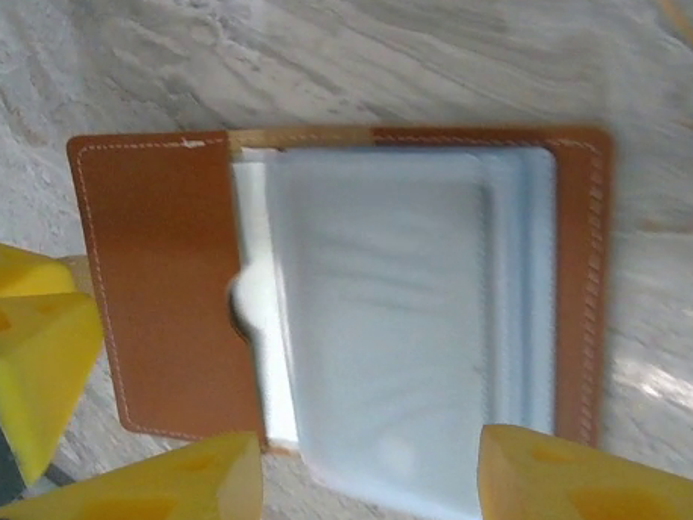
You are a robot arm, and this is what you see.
To line the gripper up with the tan leather card holder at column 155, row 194 in its own frame, it must move 6 millimetres up.
Along the gripper's pointing direction, the tan leather card holder lies ahead of the fingertips by 97 millimetres.
The horizontal offset in the image from the tool tip to the tan leather card holder is 64 millimetres left.
